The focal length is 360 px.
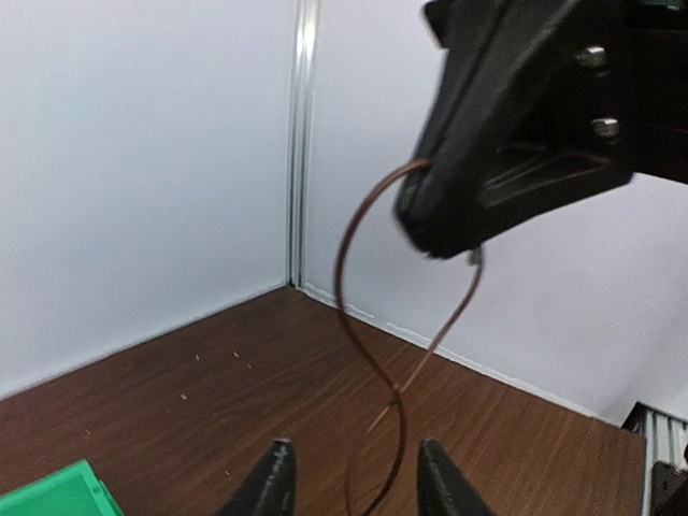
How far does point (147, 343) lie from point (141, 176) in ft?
0.850

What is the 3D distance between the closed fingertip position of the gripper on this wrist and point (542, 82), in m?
0.106

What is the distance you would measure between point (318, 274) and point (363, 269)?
12.2 centimetres

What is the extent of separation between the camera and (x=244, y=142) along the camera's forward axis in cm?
60.3

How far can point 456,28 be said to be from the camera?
85 mm

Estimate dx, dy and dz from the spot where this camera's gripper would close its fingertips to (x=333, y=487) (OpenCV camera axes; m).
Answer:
(-0.021, 0.166, 0.226)

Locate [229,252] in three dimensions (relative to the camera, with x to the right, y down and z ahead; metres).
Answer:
(-0.229, -0.031, 0.645)

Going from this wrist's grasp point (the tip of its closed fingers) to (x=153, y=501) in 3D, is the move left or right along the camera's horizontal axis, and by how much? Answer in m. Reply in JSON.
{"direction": "left", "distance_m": 0.197}

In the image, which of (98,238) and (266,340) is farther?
(266,340)

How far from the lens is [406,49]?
509mm

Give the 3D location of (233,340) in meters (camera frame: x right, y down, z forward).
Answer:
(-0.189, 0.113, 0.546)

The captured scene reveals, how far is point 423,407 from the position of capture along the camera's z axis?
0.439 metres

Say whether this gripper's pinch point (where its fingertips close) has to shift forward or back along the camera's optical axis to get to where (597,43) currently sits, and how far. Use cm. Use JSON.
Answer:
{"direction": "back", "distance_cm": 3.1}

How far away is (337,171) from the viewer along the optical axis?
0.663 m

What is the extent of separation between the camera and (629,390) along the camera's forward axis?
16.43 inches

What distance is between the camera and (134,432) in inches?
13.46

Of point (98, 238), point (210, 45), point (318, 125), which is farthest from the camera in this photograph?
point (318, 125)

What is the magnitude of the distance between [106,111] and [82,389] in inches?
15.26

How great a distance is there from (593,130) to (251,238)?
0.652m

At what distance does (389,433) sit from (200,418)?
22.7 centimetres

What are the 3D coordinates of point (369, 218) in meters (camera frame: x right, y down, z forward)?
(0.028, -0.089, 0.642)

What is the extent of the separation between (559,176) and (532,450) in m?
0.405

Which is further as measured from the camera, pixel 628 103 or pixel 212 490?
pixel 212 490

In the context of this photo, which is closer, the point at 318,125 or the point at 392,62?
the point at 392,62

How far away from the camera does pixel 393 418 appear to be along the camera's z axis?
0.418m

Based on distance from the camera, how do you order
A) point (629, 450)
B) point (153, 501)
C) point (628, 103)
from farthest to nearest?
point (629, 450)
point (153, 501)
point (628, 103)

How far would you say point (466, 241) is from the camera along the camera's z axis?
7.9 cm
